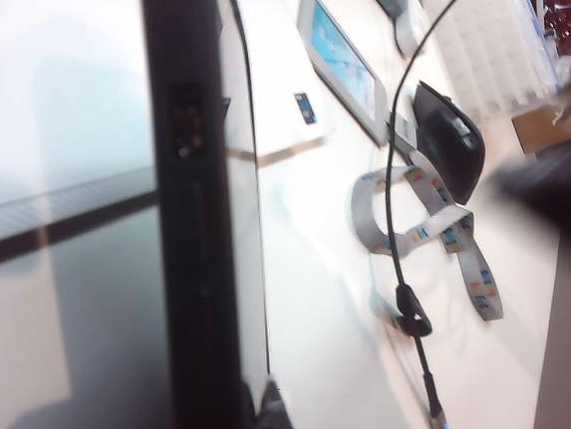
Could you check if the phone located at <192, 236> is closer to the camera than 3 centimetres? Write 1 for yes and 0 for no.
0
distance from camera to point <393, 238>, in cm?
26.3 centimetres
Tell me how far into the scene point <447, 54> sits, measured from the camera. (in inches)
24.5 inches
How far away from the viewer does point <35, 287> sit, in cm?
11.0 centimetres
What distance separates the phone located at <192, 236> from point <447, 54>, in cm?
64.6 centimetres
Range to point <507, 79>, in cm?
59.4 centimetres
